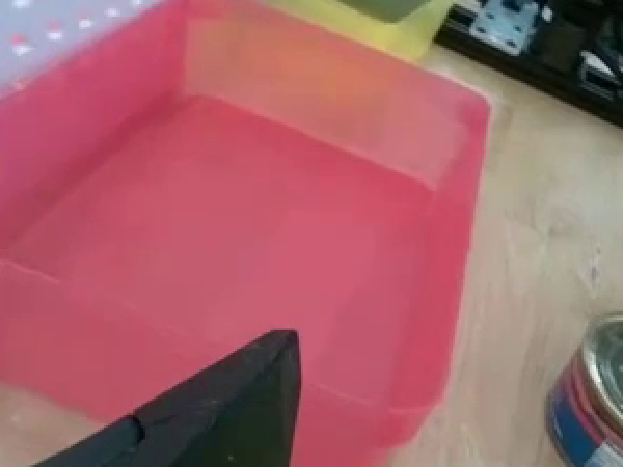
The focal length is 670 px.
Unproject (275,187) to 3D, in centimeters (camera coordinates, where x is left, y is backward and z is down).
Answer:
(1.9, -38.2, -2.5)

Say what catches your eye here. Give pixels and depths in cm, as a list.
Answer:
- empty red tray (187, 191): 36.1 cm

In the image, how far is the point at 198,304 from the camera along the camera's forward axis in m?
0.303

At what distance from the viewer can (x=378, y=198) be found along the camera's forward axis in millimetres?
400

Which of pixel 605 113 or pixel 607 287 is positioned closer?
pixel 607 287

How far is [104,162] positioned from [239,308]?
0.375 ft

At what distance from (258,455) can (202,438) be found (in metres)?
0.017

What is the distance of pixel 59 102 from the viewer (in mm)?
306

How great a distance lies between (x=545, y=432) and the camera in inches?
11.45

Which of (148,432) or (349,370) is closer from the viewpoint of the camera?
(148,432)

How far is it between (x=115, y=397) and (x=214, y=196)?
14.8cm

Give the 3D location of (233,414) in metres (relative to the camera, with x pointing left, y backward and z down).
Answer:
(0.009, -0.080, 0.021)

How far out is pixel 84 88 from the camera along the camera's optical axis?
320 millimetres

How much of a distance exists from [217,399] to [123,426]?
0.011 metres

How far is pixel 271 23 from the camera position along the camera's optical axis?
0.400 metres

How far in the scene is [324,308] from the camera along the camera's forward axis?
319 mm

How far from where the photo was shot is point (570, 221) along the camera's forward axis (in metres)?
0.437

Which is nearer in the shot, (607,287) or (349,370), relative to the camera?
(349,370)
